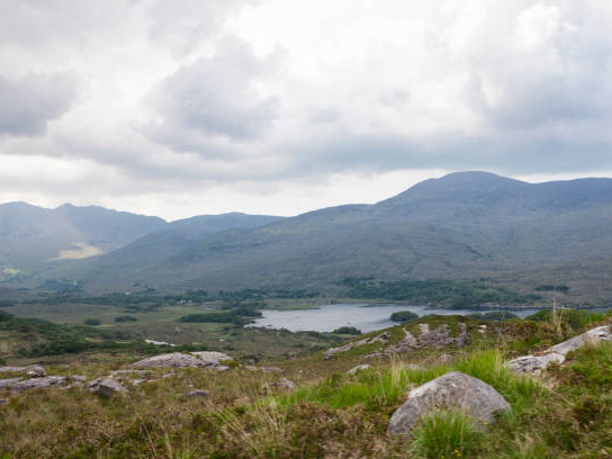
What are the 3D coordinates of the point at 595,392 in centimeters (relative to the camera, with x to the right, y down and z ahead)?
(443, 249, 615)

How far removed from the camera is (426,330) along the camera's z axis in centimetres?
3831

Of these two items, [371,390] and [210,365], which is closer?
[371,390]

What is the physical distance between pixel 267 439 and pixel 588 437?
3926 millimetres

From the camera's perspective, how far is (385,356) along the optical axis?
1316 inches

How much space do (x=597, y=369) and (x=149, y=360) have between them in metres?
30.7

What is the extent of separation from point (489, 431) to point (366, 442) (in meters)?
1.78

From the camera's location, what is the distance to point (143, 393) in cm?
1842

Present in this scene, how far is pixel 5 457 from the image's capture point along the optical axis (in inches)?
351

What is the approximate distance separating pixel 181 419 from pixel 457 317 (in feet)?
119

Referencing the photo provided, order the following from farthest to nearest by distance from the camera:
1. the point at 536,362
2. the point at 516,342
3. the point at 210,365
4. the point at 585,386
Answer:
the point at 210,365 > the point at 516,342 > the point at 536,362 > the point at 585,386

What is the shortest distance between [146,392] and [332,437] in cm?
1628

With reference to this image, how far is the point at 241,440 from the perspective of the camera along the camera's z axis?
18.7 feet

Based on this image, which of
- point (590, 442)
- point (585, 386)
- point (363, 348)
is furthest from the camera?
point (363, 348)

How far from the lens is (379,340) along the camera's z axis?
38964 millimetres

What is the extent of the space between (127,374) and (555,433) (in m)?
24.5

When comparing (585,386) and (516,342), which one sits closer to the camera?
(585,386)

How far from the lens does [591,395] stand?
19.0ft

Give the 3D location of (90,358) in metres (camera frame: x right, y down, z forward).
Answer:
(-29.34, 17.56, 54.15)

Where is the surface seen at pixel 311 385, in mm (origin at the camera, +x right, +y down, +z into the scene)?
(117, 3639, 9320)

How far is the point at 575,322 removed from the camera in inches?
755

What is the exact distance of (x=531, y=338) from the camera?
13800mm

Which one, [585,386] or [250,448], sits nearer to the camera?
[250,448]
